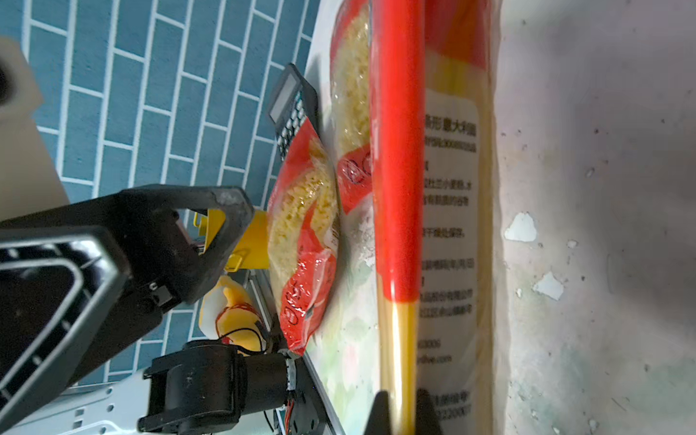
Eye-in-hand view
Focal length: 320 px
Need the closer of the point at (x=153, y=40) and the point at (x=576, y=28) to the camera.

The point at (x=576, y=28)

The point at (x=263, y=157) nearer to the lens than the point at (x=693, y=90)?

No

Given the point at (x=229, y=114) and the point at (x=163, y=406), return the one farther from the camera.

The point at (x=229, y=114)

Range to the point at (x=135, y=194)?

168mm

Can you estimate how far the point at (x=163, y=406) is from the point at (x=576, y=28)?

446mm

Estimate the true distance between the point at (x=153, y=40) and the point at (x=263, y=157).

221mm

